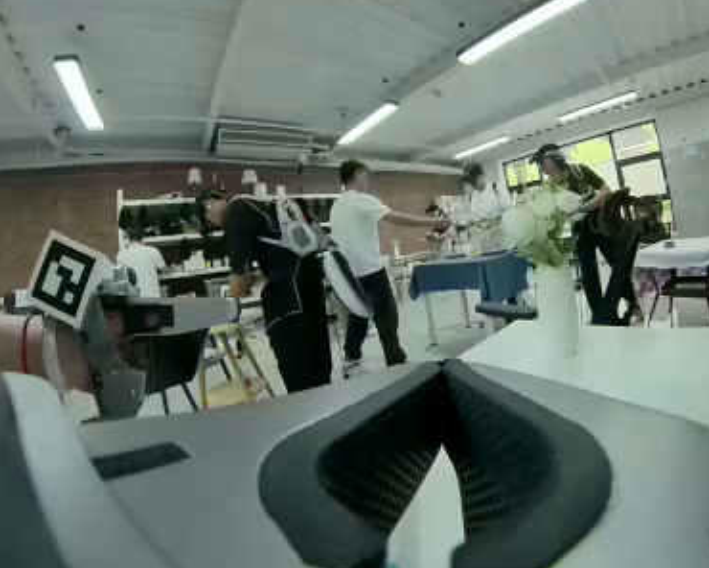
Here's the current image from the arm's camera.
How far back from the lens is the spot at (483, 98)?
It's about 3.15 m away.
Please report the distance between the lens and the spot at (671, 10).
Around 0.83 m.
Tell me the distance between the spot at (646, 340) and the spot at (646, 267).
I get 1.87 m.
What is the depth value of the spot at (432, 277)?
It's roughly 2.44 m from the lens.
Which one is deeper in the image, the spot at (646, 340) or the spot at (263, 50)?
The spot at (263, 50) sits farther back.
